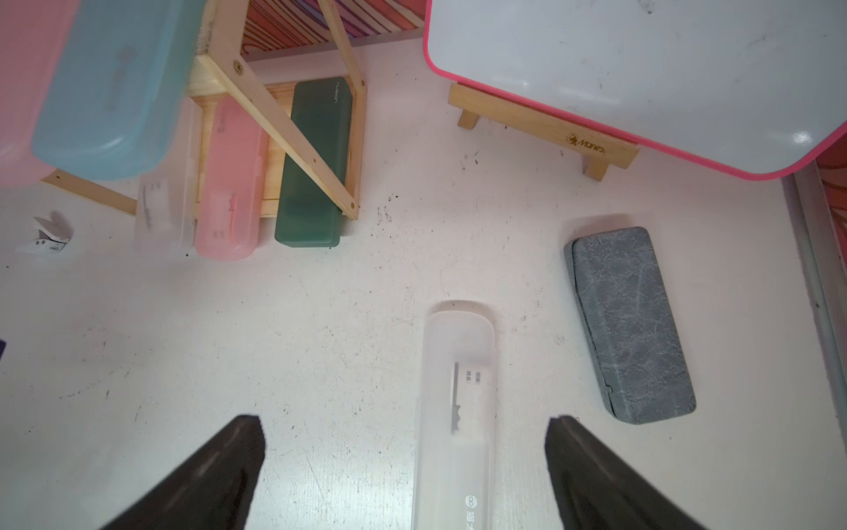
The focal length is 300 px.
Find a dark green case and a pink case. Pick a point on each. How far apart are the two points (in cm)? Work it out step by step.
Dark green case: pixel (322, 107), depth ~ 35.8 cm
Pink case: pixel (230, 201), depth ~ 36.5 cm
Gap across the image ~ 15.5 cm
Depth gap = 36.5 - 35.8 = 0.7 cm
Total distance = sqrt(gap across the image**2 + depth gap**2) = sqrt(15.5**2 + 0.7**2) = 15.5 cm
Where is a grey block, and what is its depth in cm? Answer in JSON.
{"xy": [613, 266], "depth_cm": 28.0}
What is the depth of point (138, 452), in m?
0.362
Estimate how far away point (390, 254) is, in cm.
35.8
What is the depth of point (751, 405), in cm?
26.7
